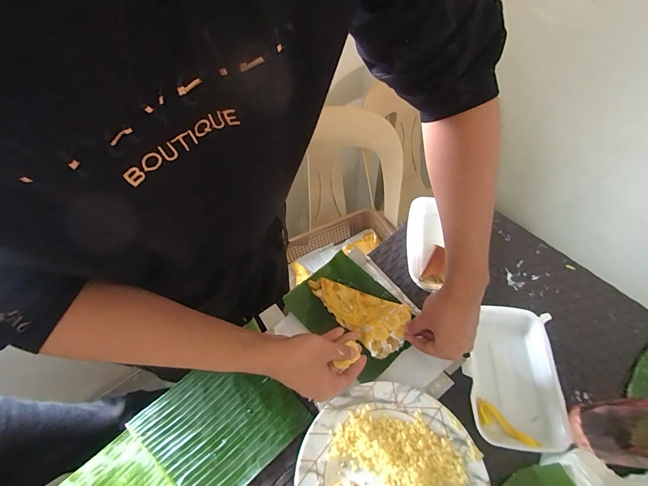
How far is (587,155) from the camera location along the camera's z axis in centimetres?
71.6

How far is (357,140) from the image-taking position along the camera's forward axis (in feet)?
2.532

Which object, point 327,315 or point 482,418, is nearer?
point 482,418

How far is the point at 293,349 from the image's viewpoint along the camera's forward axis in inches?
13.04

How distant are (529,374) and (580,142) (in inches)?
23.17

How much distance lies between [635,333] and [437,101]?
464 millimetres

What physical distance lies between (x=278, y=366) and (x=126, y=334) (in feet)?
0.466

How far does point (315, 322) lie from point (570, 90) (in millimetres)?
764

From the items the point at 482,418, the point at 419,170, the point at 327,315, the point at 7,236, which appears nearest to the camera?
the point at 7,236

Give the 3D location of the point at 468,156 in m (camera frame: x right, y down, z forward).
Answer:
(0.146, -0.088, 0.315)

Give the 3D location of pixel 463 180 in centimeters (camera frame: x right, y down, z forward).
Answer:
(14.6, -6.6, 32.5)

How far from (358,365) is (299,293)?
0.505 ft

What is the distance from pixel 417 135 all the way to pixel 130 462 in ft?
3.187

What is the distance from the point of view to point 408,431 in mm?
395

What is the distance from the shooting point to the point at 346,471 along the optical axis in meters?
0.384

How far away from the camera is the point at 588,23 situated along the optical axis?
0.627 metres

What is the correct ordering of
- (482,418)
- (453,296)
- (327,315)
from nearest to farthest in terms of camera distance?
1. (453,296)
2. (482,418)
3. (327,315)

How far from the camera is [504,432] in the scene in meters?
0.391

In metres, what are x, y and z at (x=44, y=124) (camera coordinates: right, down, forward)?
(-0.244, -0.103, 0.271)

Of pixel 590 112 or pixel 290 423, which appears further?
pixel 590 112

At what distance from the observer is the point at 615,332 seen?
1.489 ft

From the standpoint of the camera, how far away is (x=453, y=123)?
311 millimetres

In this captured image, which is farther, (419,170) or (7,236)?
(419,170)
